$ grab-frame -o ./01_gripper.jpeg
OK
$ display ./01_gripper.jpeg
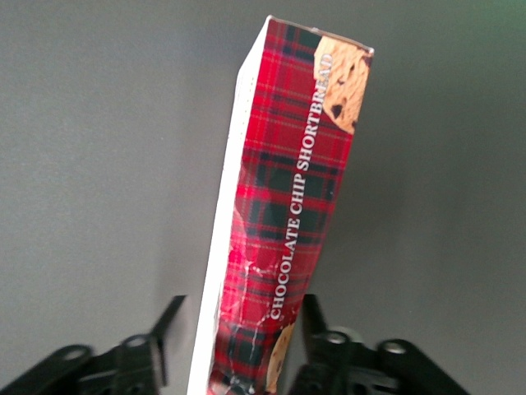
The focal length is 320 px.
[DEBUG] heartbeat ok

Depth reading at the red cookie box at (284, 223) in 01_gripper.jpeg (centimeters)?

approx. 11.6 cm

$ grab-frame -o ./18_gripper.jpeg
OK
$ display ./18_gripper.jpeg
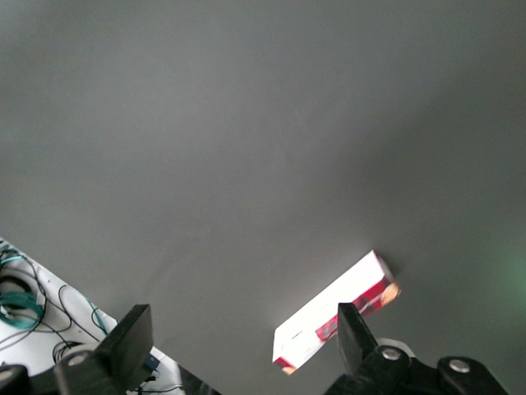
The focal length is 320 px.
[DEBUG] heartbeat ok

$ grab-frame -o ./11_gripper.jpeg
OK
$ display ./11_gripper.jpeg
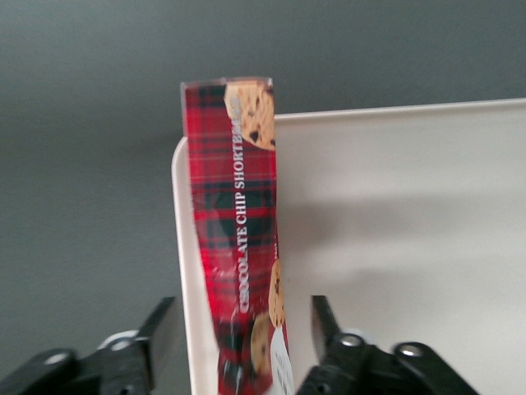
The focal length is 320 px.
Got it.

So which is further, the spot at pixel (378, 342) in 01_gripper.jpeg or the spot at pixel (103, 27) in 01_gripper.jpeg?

the spot at pixel (378, 342) in 01_gripper.jpeg

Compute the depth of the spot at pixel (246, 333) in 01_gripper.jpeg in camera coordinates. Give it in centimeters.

approx. 12.1 cm

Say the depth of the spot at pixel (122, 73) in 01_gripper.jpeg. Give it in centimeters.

approx. 17.1 cm

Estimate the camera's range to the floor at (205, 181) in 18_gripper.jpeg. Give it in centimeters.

approx. 54.5 cm

